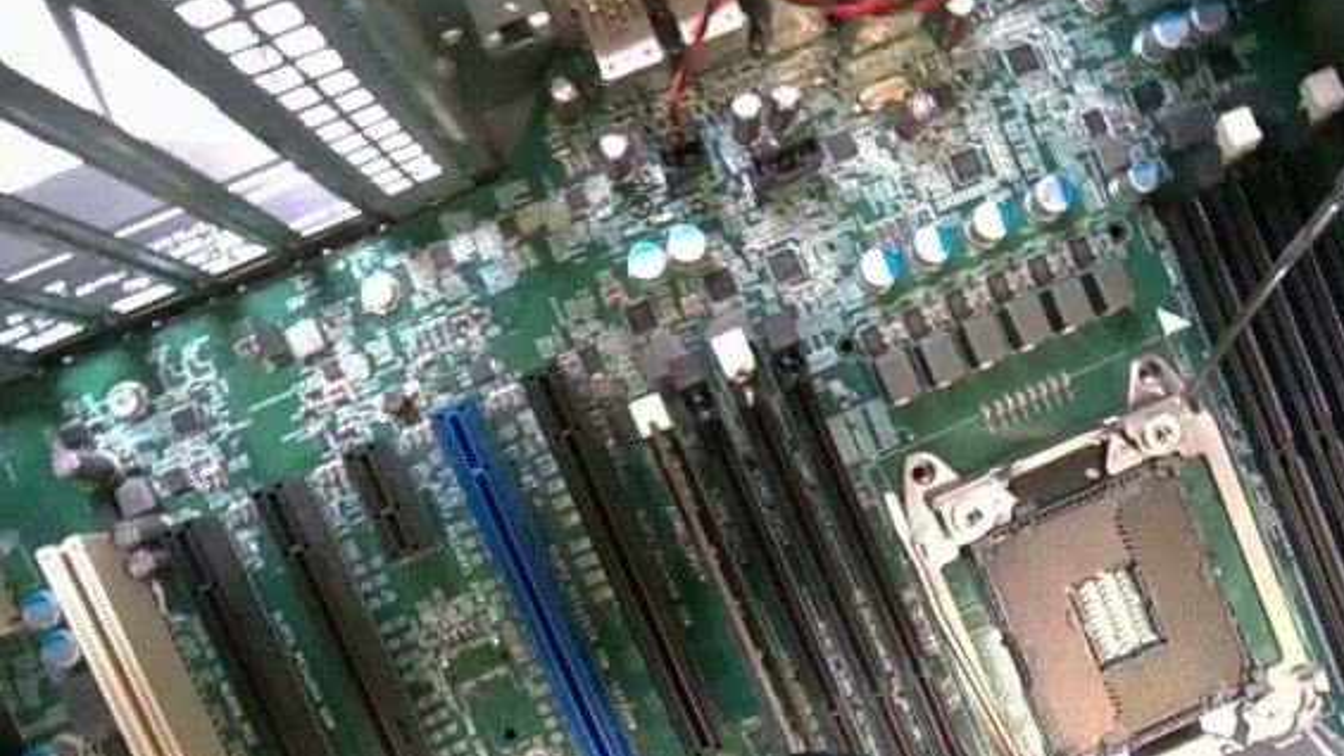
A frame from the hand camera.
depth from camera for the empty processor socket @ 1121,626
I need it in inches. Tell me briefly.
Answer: Close to 8.4 in.
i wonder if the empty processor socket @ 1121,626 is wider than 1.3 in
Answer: Yes.
